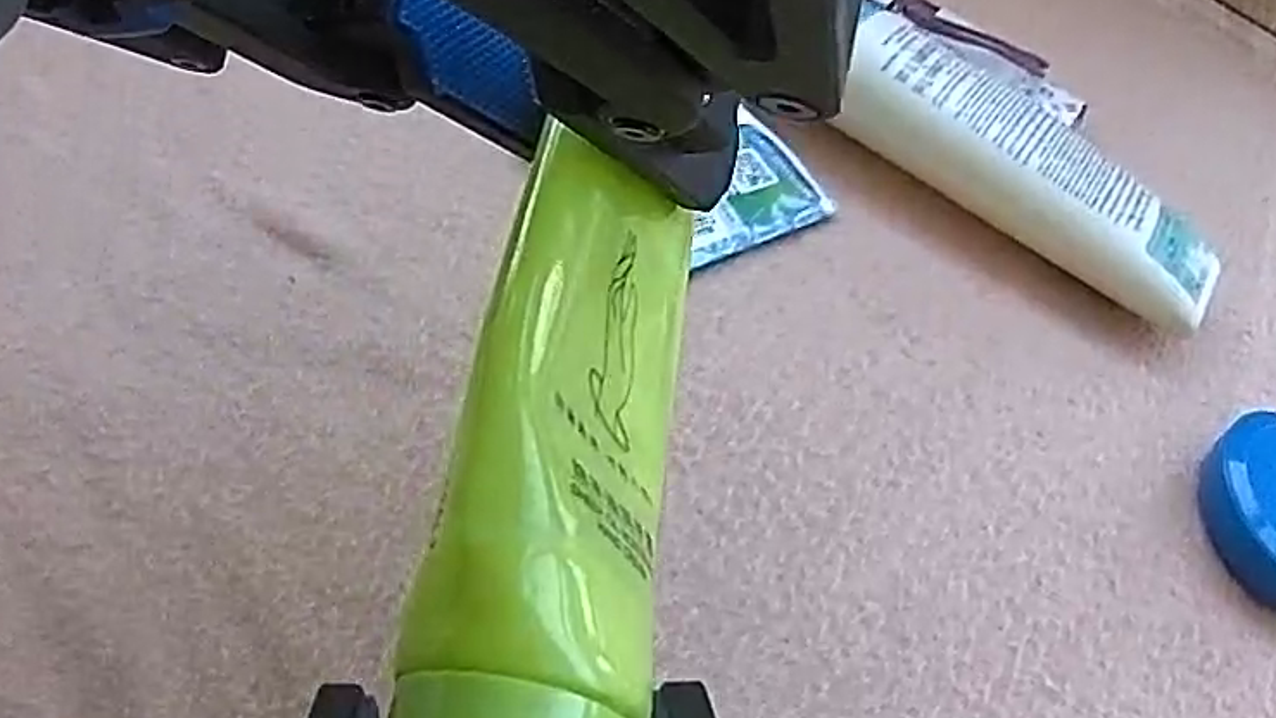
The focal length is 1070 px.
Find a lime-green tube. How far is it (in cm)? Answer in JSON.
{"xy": [524, 648], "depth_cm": 10.5}
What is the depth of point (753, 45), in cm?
9.1
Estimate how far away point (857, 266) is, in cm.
24.5
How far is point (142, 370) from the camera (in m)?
0.216
